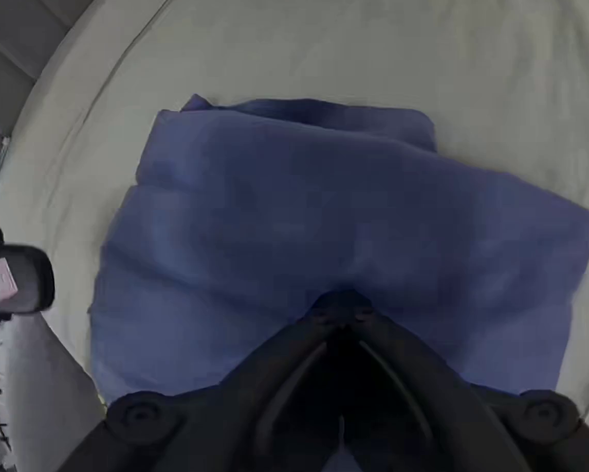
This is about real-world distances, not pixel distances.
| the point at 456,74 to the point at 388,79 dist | 4 cm |
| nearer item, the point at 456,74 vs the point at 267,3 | the point at 456,74 |
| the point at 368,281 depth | 11 cm |
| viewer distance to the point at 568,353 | 8 cm |
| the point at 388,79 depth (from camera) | 14 cm |
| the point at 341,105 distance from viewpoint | 14 cm |
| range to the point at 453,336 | 10 cm |
